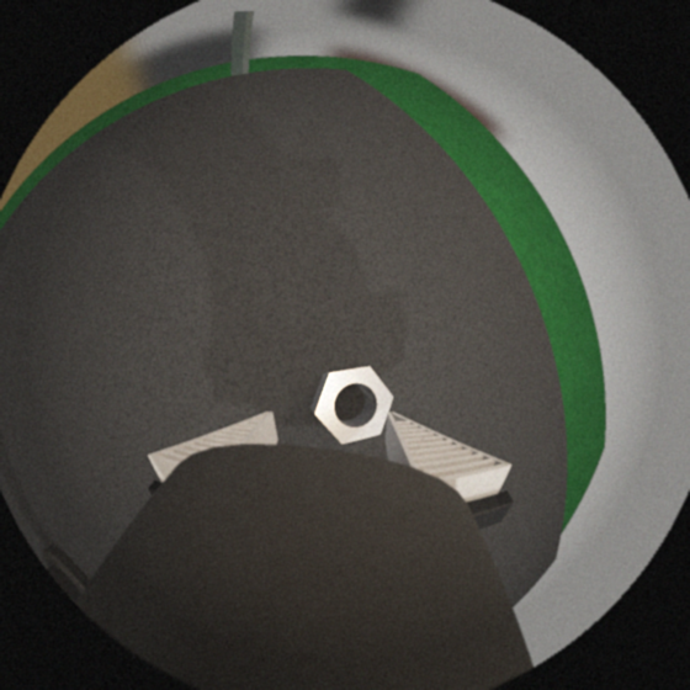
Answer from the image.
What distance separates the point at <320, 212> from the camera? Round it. approximately 0.15 m
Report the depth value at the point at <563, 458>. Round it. approximately 0.21 m
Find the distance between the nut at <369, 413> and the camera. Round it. approximately 0.13 m
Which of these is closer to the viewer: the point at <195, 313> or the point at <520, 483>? the point at <195, 313>
